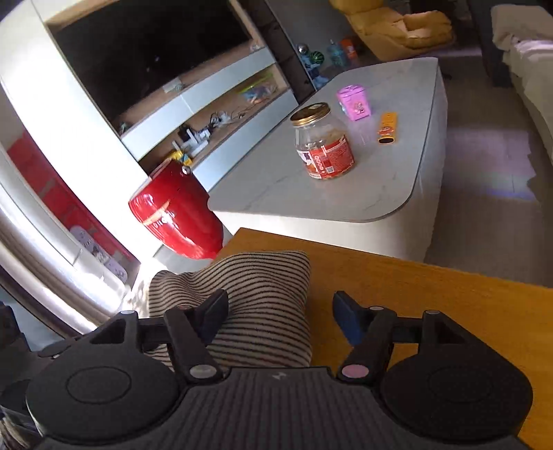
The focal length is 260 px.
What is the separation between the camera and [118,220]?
4.861 feet

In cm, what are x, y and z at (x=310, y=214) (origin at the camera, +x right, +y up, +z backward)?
(5.7, 3.9, -47.9)

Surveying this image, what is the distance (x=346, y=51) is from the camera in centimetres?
309.5

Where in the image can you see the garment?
[255,298]

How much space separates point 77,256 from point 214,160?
4.003ft

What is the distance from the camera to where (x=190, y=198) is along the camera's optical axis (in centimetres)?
79.2

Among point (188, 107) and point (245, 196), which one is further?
point (188, 107)

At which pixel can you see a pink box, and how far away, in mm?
(353, 102), 629 mm

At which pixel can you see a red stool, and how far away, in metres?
(176, 215), 0.783 metres

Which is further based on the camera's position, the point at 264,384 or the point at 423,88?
the point at 423,88

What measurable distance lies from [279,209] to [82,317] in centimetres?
127.1

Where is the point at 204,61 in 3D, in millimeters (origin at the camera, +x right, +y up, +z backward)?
(-622, 1452, -1725)

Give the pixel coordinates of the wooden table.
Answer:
(449, 311)

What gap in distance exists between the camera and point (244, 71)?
193.5 centimetres

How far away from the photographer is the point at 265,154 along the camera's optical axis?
792 mm

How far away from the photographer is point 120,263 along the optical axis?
1.669 m

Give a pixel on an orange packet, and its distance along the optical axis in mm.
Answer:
(387, 127), 531 mm

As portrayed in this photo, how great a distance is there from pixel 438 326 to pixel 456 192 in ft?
3.223

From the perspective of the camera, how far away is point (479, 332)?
117 mm

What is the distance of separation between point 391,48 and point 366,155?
152.4 cm

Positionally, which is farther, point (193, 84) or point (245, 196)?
point (193, 84)

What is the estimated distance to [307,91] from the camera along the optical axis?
2539 mm

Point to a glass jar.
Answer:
(322, 142)
